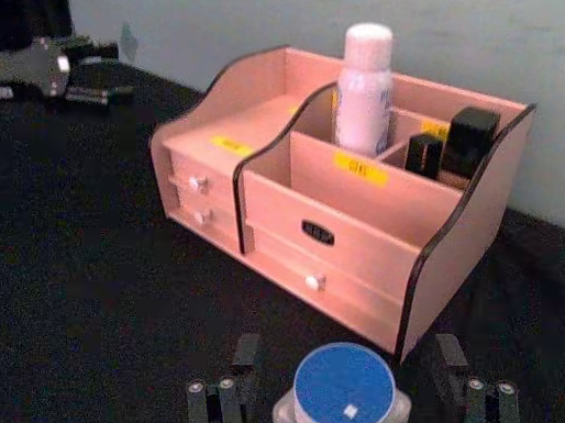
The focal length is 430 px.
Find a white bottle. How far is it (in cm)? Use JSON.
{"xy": [365, 84], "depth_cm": 32.5}
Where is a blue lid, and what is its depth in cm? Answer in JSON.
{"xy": [345, 386], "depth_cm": 22.5}
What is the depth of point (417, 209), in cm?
32.2
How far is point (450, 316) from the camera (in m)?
0.34
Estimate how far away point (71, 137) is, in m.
0.59
